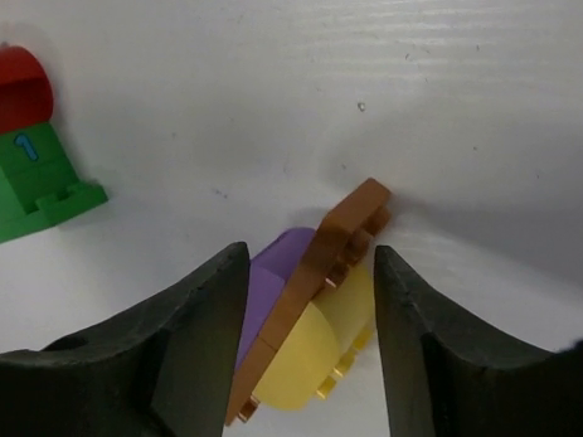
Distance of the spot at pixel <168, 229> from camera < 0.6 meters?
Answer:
Yes.
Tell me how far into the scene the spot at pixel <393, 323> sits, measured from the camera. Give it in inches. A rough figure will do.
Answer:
4 inches.
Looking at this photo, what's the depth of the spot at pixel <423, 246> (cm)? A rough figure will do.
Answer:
16 centimeters.
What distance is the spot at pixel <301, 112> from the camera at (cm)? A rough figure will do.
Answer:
17 centimeters.
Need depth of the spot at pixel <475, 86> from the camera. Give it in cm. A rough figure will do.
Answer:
13 centimeters.
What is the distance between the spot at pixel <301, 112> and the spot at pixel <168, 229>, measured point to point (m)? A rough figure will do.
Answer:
0.10 meters.
